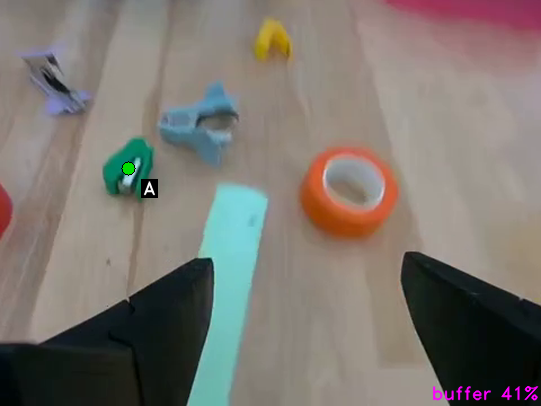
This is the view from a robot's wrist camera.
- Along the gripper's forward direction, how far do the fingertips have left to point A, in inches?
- 4.9 in
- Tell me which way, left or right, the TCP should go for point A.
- Left
